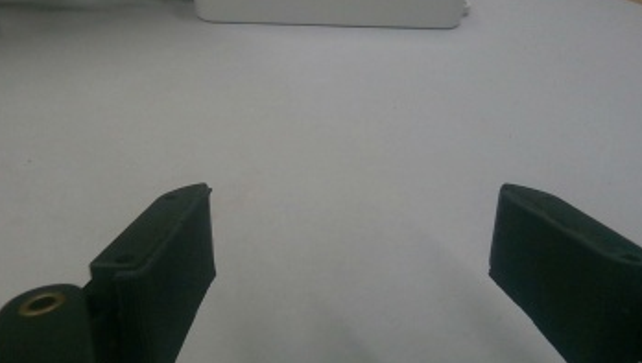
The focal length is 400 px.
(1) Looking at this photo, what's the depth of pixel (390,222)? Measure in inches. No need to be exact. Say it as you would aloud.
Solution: Seven inches
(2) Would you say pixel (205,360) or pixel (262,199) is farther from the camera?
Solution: Pixel (262,199)
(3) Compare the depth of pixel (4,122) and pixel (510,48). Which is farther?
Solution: Pixel (510,48)
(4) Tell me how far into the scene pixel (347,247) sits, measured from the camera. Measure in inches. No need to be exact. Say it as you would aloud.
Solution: Six inches
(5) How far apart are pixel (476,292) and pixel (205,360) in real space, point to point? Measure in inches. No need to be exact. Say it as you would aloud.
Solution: Four inches
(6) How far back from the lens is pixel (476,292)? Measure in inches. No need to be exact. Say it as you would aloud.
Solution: Six inches
